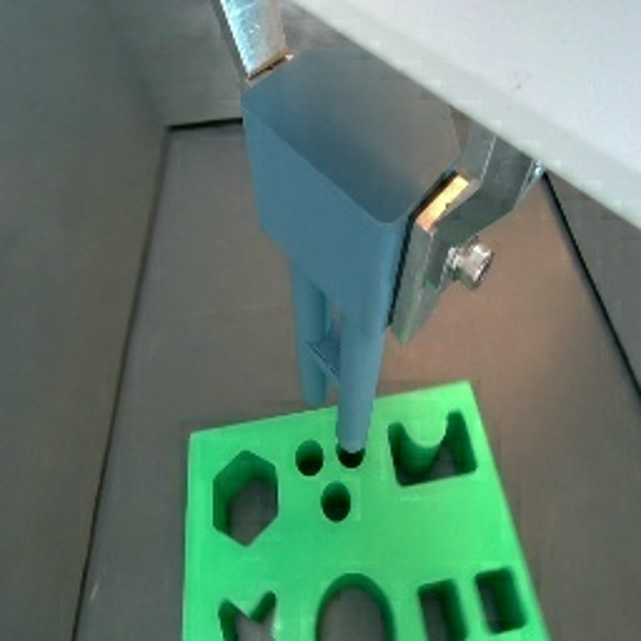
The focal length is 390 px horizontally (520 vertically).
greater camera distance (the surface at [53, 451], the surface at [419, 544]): The surface at [53, 451].
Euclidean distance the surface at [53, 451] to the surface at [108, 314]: 12 cm.
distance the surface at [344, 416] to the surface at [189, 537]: 16 cm.
